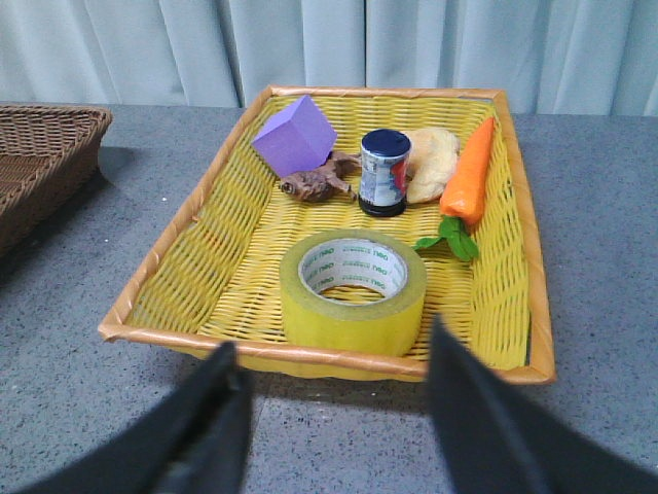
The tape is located 30.2cm from the end effector's fingertips.
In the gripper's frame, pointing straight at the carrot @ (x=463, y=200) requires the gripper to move down.
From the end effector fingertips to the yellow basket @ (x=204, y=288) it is 32.4cm.
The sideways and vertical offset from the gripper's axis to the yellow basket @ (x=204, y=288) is 10.7cm to the left and 11.9cm down.
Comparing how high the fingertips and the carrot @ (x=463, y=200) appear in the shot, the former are lower.
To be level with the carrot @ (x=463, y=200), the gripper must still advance 35.2cm.
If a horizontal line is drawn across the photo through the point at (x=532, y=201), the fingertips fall below it.
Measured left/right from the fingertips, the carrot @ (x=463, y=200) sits 12.1cm to the right.
